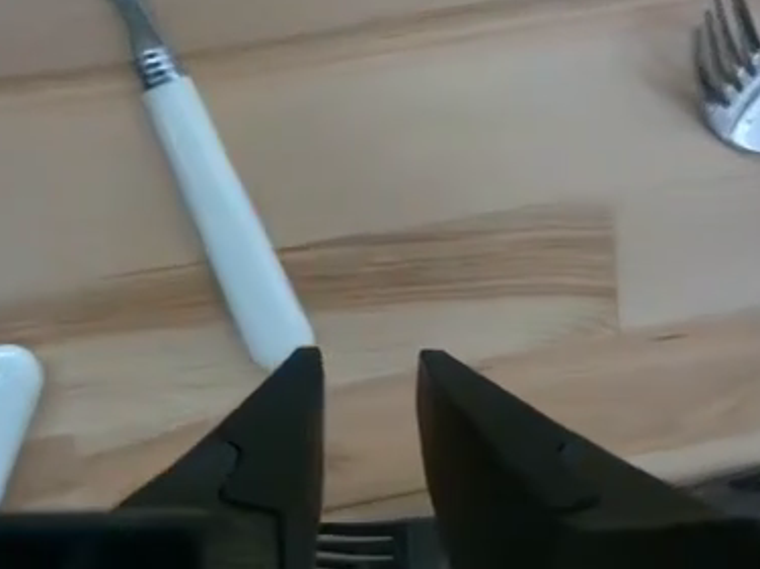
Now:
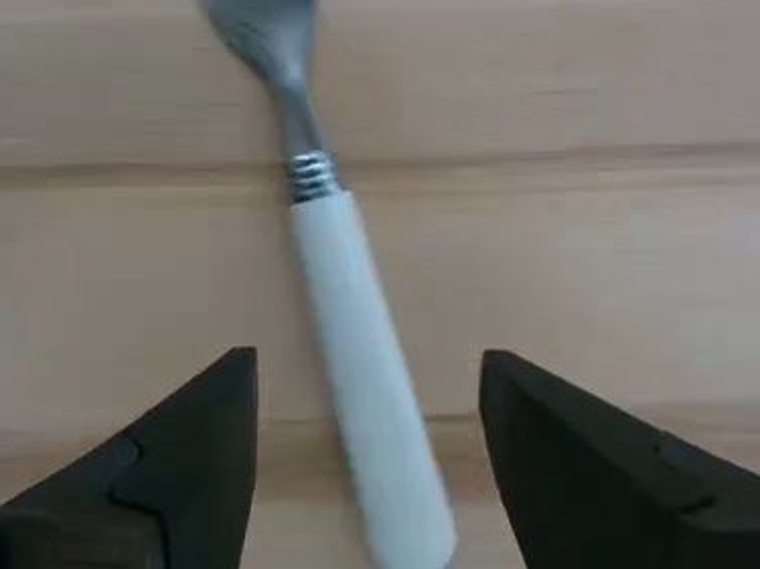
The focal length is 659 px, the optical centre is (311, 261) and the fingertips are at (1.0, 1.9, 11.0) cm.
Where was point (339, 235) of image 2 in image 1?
[184, 112]
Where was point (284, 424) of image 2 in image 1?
[170, 269]
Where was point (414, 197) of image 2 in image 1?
[238, 75]
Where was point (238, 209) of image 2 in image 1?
[103, 102]
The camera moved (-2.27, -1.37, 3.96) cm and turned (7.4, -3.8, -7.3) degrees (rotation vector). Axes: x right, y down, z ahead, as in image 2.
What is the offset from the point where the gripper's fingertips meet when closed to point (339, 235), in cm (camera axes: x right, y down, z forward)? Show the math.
Match in image 1: (184, 112)
Lens distortion: small
Without the rotation = (184, 112) rotated by (-7.4, 3.8, 7.3) degrees = (245, 189)
Disparity in x = 245 − 339 = -94 px
Pixels from centre = 245 − 311 = -66 px
Depth = (focal length × move right − pixels from centre × move ahead) ÷ disparity = (659 × (-2.27) − (-66) × 3.96) ÷ (-94) = (-1495.93 − (-261.36)) ÷ (-94) = -1234.57 ÷ (-94) = 13.1 cm
Right of the camera = (x − centre x) × depth ÷ focal length = (339 − 311) × 13.1 ÷ 659 = 0.6 cm
Down from the camera = (y − centre y) × depth ÷ focal length = (235 − 261) × 13.1 ÷ 659 = -0.5 cm
Offset = (right, down, depth) − fingertips = (0.6, -0.5, 13.1) − (1.0, 1.9, 11.0) = (-0.4, -2.4, 2.1) cm
Between the fingers? no
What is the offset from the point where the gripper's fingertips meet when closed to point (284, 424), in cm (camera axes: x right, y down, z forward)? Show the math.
Match in image 1: (170, 269)
Lens distortion: small
Without the rotation = (170, 269) rotated by (-7.4, 3.8, 7.3) degrees = (209, 339)
Disparity in y = 339 − 424 = -85 px
Pixels from centre = 339 − 261 = 78 px
Depth = (focal length × move down − pixels from centre × move ahead) ÷ disparity = (659 × (-1.37) − 78 × 3.96) ÷ (-85) = (-902.83 − 308.88) ÷ (-85) = -1211.71 ÷ (-85) = 14.3 cm
Right of the camera = (x − centre x) × depth ÷ focal length = (284 − 311) × 14.3 ÷ 659 = -0.6 cm
Down from the camera = (y − centre y) × depth ÷ focal length = (424 − 261) × 14.3 ÷ 659 = 3.5 cm
Offset = (right, down, depth) − fingertips = (-0.6, 3.5, 14.3) − (1.0, 1.9, 11.0) = (-1.6, 1.6, 3.3) cm
Between the fingers? no
